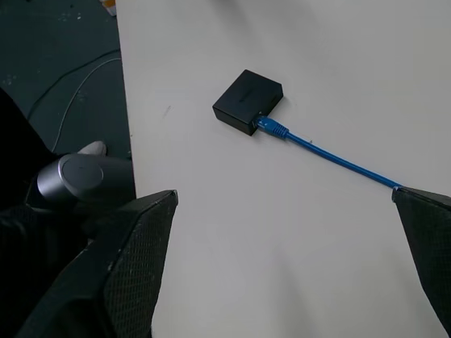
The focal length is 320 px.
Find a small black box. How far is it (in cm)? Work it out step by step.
Location: (253, 95)
Edges: (229, 124), (266, 78)
Span in pixels = √((266 - 229)² + (124 - 78)²) = 59 px
True span ≈ 5.5 cm
Depth = focal length · true span / span in pixels = 320 · 5.5 / 59 = 29.8 cm
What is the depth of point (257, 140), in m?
0.282
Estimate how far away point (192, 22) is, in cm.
37.6
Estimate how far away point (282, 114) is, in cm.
29.0
